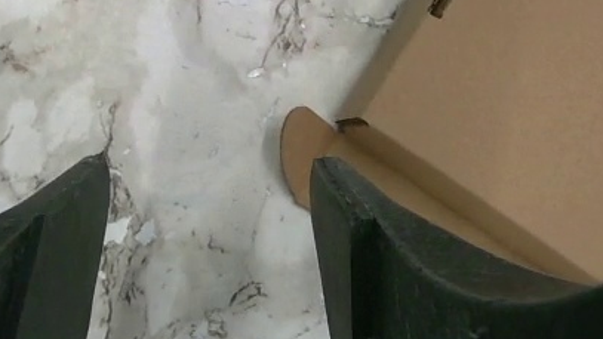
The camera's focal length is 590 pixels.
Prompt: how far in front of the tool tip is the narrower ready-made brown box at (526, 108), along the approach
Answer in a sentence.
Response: Measured along the approach axis, the fingertips are short of the narrower ready-made brown box at (526, 108) by 3.0 centimetres.

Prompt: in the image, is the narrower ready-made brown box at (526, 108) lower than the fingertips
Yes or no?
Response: No.

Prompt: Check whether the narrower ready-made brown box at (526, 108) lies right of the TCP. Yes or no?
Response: yes

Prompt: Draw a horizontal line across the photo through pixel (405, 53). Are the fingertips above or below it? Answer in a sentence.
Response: The fingertips appear below pixel (405, 53) in the photo.

